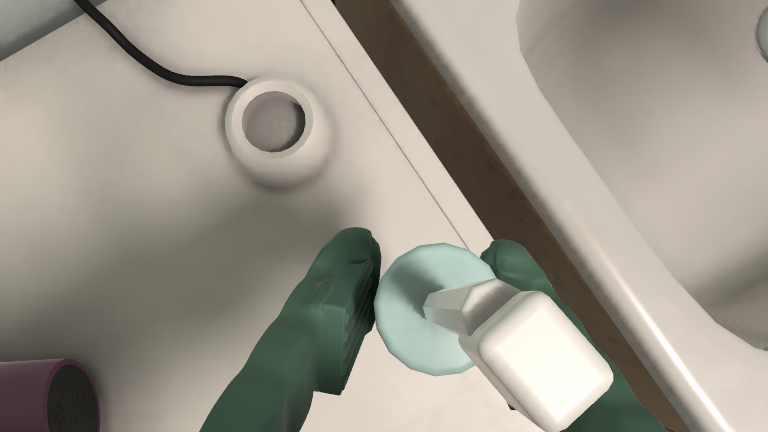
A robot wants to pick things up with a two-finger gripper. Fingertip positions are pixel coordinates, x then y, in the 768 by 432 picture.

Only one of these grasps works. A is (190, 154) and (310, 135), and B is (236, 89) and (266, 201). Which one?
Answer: B

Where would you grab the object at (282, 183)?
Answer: [[221, 168], [339, 105]]

